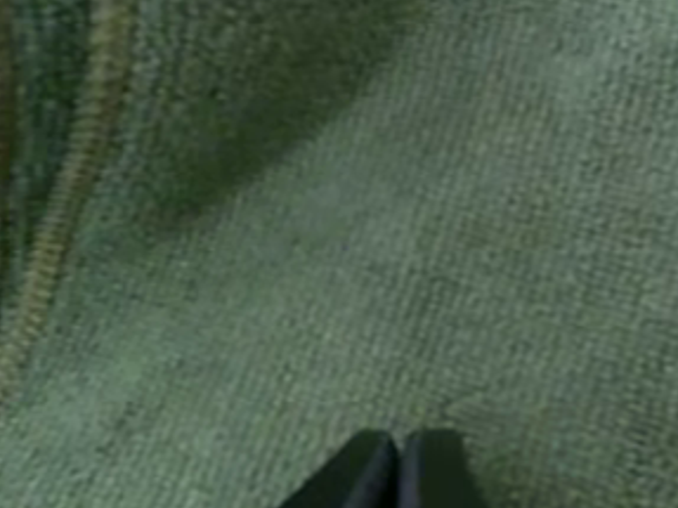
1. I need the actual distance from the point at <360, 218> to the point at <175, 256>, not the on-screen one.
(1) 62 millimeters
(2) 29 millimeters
(2)
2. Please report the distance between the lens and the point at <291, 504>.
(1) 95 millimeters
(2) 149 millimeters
(1)
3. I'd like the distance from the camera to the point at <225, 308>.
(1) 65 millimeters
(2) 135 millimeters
(2)
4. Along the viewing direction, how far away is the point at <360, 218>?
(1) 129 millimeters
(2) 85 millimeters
(1)
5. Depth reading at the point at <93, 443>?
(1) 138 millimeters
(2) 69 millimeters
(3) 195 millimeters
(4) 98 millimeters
(1)
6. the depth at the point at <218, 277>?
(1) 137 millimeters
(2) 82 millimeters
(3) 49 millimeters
(1)
